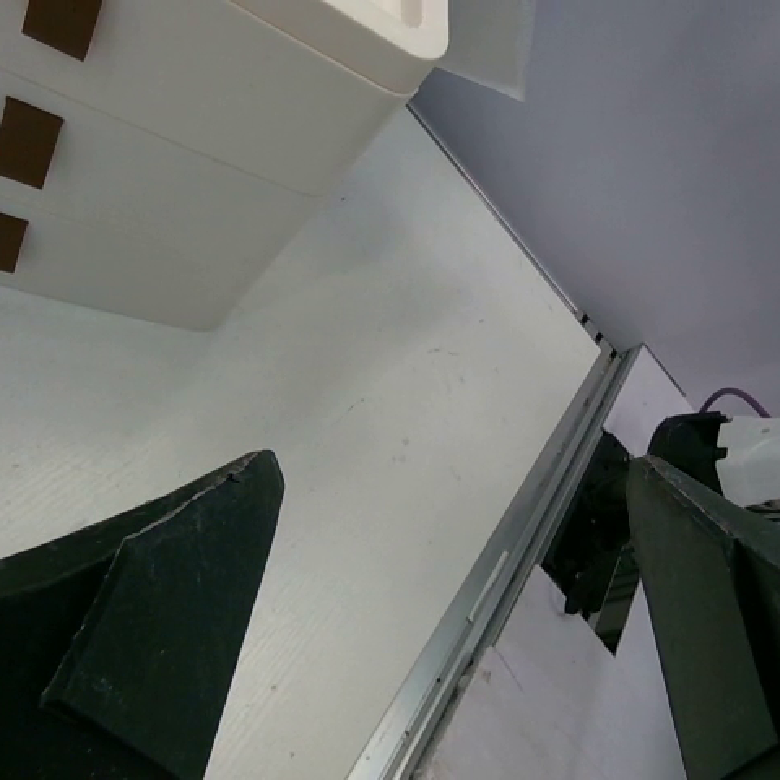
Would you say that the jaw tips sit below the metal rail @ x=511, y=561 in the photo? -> no
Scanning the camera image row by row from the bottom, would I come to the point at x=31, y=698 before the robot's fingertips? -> yes
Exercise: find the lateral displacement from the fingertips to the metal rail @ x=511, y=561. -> right 3.6 centimetres
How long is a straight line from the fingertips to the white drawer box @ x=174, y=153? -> approx. 23.4 centimetres
